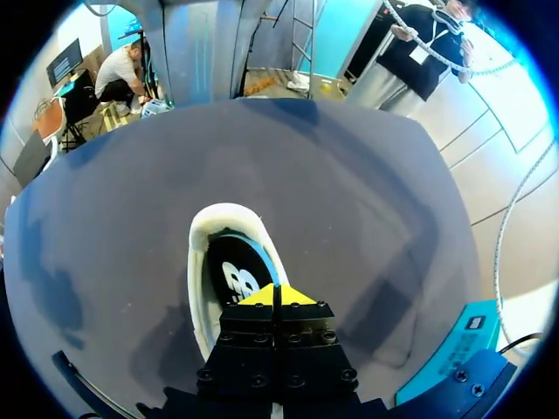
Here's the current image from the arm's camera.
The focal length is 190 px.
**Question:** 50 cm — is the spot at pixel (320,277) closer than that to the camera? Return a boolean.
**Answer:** True

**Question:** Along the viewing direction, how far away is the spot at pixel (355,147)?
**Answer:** Approx. 32.3 cm

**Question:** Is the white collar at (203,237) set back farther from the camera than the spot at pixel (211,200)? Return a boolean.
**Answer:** False

